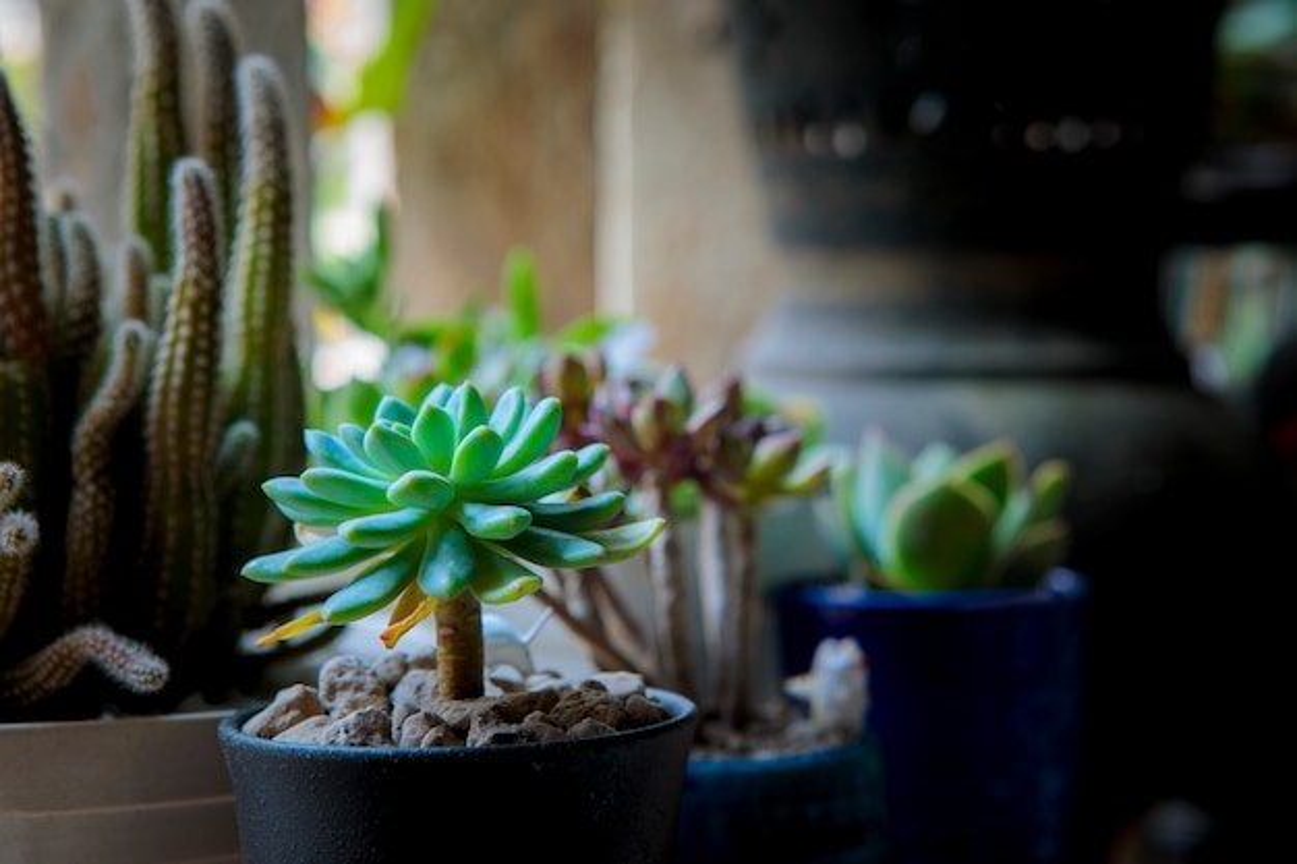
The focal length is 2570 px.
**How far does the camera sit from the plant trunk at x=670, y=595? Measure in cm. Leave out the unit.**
65.9

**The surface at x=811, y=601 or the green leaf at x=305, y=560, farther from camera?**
surface at x=811, y=601

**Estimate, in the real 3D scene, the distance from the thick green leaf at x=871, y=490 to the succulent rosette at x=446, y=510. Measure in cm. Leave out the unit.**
31.3

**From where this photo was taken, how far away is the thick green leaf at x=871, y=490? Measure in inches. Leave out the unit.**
31.0

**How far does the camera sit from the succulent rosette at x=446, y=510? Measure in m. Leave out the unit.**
0.494

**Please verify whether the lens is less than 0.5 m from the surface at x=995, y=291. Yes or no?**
no

